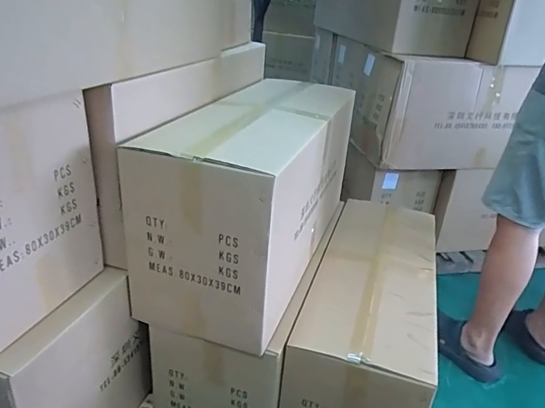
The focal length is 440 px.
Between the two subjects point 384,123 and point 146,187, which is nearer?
point 146,187

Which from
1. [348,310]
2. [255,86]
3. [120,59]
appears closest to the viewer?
[120,59]

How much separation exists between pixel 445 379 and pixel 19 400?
1.16 m

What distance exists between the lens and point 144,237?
2.787ft

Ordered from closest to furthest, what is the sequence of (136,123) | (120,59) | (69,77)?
1. (69,77)
2. (120,59)
3. (136,123)

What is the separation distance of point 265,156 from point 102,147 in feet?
0.98

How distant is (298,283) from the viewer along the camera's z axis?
3.616 feet

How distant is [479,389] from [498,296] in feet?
1.00

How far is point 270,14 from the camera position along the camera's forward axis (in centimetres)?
256.6

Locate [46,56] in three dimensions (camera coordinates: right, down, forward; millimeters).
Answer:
(-323, -211, 635)

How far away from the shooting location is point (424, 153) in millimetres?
1584

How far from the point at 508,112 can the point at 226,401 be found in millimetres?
1316

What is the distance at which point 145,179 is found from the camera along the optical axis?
80.5 cm

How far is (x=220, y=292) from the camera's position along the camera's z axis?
846 millimetres

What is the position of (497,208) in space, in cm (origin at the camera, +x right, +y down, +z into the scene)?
(59.3, 1.2, 116.7)

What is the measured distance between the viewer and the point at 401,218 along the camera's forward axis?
145.3 cm

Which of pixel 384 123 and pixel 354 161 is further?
pixel 354 161

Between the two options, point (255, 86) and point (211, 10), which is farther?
point (255, 86)

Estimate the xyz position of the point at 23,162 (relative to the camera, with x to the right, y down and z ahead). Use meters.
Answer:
(-0.378, -0.063, 0.672)

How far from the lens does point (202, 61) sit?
105.9 cm

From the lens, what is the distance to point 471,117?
5.055 feet

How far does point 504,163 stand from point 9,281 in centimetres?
114.3

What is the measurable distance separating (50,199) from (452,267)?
1.58 meters
